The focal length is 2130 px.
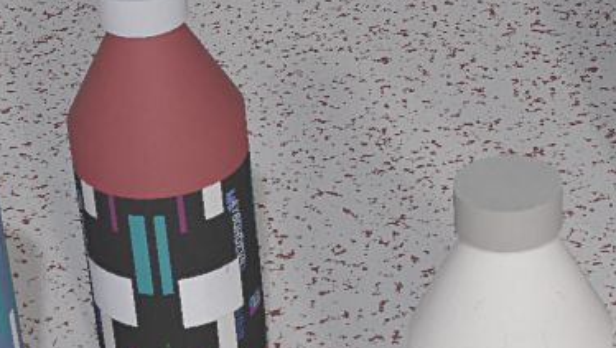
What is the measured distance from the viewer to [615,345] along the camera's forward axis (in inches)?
31.07

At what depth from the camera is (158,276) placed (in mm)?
731

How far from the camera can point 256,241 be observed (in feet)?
2.48

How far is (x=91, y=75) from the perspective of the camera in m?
0.72

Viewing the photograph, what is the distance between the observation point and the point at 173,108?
27.82 inches
